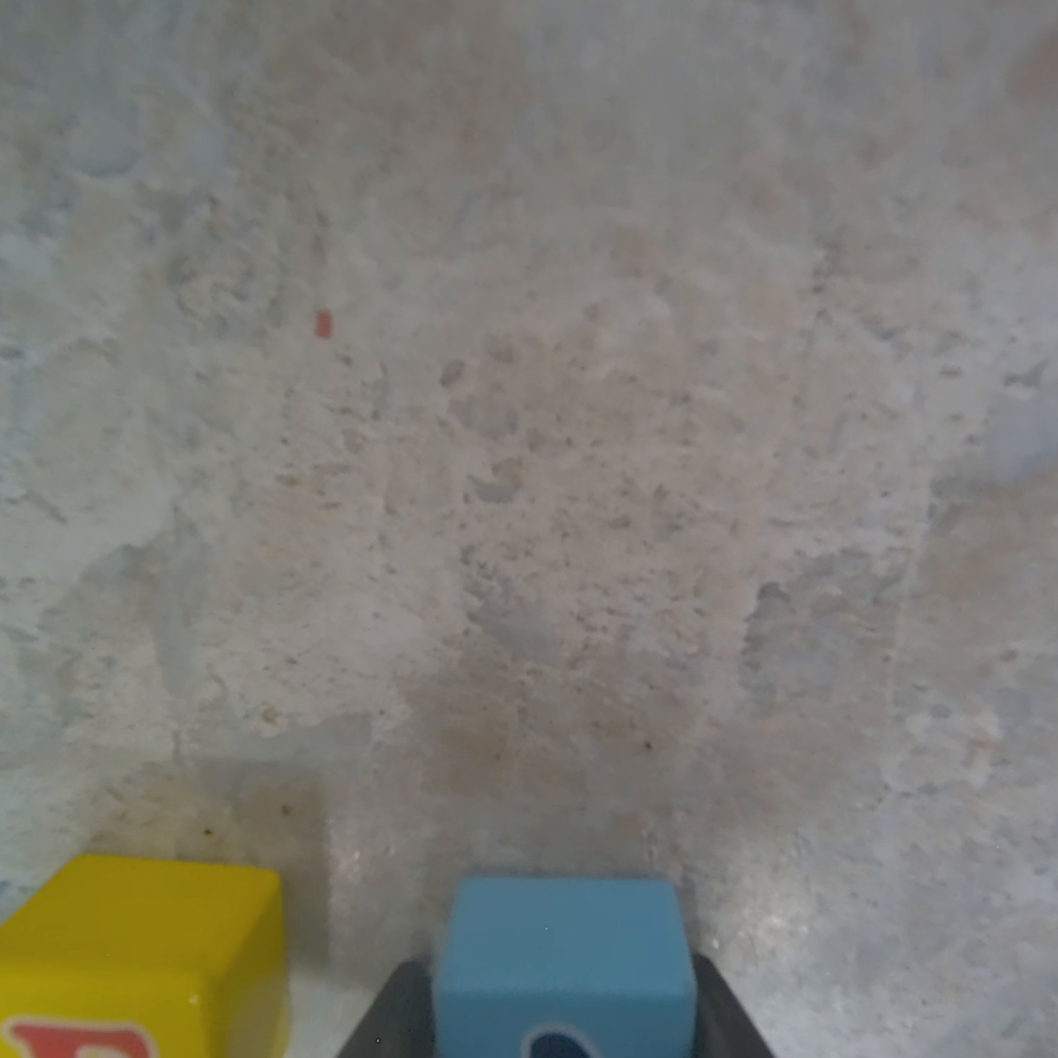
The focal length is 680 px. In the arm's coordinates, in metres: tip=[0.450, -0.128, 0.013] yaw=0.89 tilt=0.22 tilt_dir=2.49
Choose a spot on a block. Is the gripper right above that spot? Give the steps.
Block: at (561, 1019)
Going straight down, the gripper lands at: (558, 981)
Error right in the picture: about 0.001 m
Error up in the picture: about 0.013 m (measured parallel to the ground, though from here the point appears below the landing spot)
Picture right, in the arm's axes = (cos(yaw), sin(yaw)) = (cos(0.89), sin(0.89)) = (0.629, 0.777)
Picture up, in the arm's axes = (-sin(yaw), cos(yaw)) = (-0.777, 0.629)
Move = error right * picture right + error up * picture up = 0.001 * (0.629, 0.777) + 0.013 * (-0.777, 0.629) = (-0.009, 0.009) m
Goal = tip + move = (0.450, -0.128) + (-0.009, 0.009) = (0.441, -0.119) m
Distance to move = sqrt((-0.009)^2 + 0.009^2) = 0.013 m
Lined up (within 0.02 m)? 0.013 < 0.02, so yes
